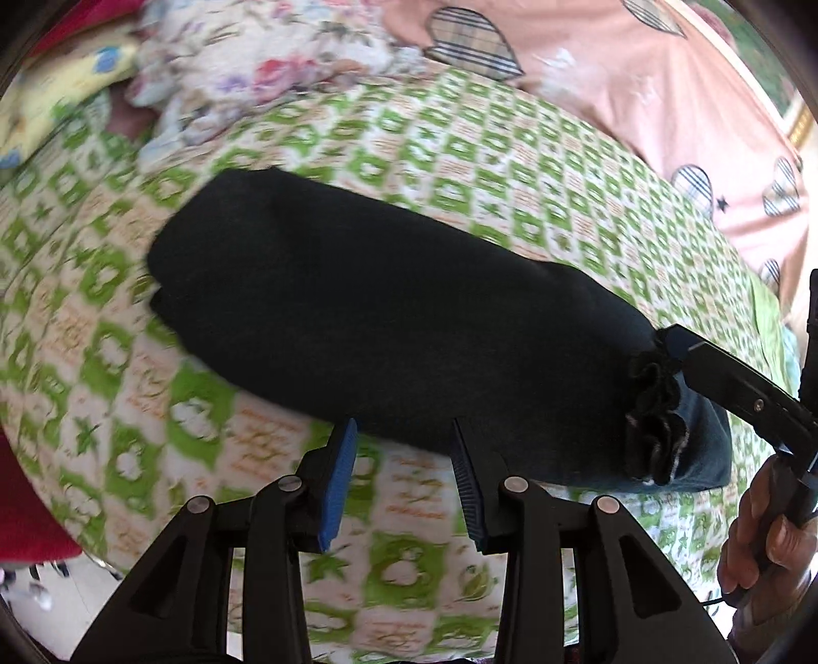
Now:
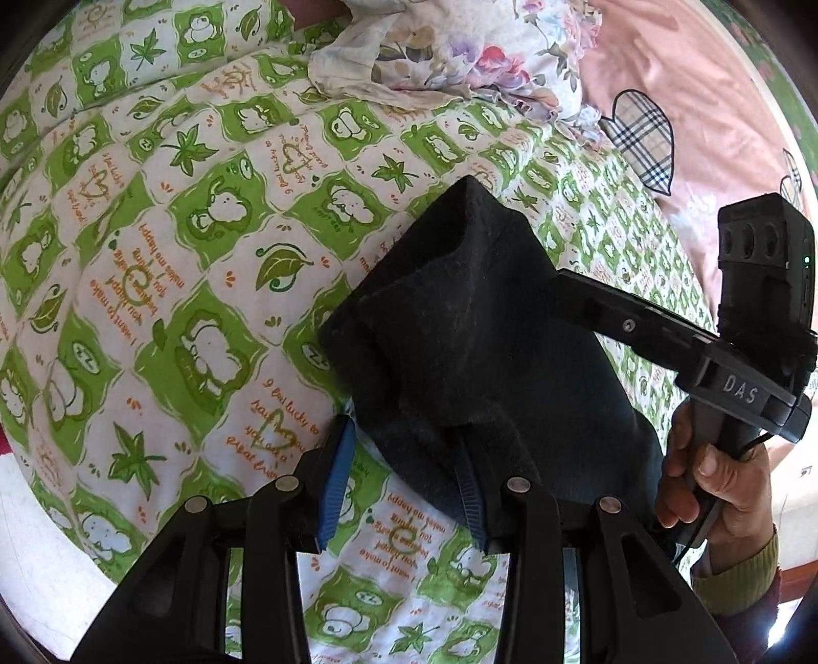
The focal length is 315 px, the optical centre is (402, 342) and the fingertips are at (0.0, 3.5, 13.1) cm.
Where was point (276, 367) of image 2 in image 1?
[143, 344]
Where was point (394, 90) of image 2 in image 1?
[203, 143]
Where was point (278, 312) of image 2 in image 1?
[139, 313]
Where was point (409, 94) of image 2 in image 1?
[214, 139]
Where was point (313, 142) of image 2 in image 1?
[147, 212]
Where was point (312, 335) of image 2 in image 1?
[160, 318]
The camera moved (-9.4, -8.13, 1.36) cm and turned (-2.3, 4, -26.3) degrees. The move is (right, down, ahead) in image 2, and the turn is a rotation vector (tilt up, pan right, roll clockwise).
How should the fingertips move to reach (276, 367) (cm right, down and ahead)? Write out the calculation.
Same point in image 1: (143, 344)
Lens distortion: too large to triangulate
Depth by eye: about 11.1 cm
Right of the camera: about -4.7 cm
Down from the camera: about 0.9 cm
Offset = (right, down, depth) - fingertips = (-4.7, 0.9, 11.1) - (0.0, 3.5, 13.1) = (-4.7, -2.6, -2.0) cm
If I closed now, would that point be between the fingertips? no
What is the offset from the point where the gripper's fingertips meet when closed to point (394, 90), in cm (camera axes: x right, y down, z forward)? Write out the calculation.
Same point in image 1: (203, 143)
Lens distortion: too large to triangulate
Depth by eye: about 17.9 cm
Right of the camera: about -0.6 cm
Down from the camera: about -18.9 cm
Offset = (right, down, depth) - fingertips = (-0.6, -18.9, 17.9) - (0.0, 3.5, 13.1) = (-0.6, -22.4, 4.8) cm
If I closed now, would that point be between the fingertips? no
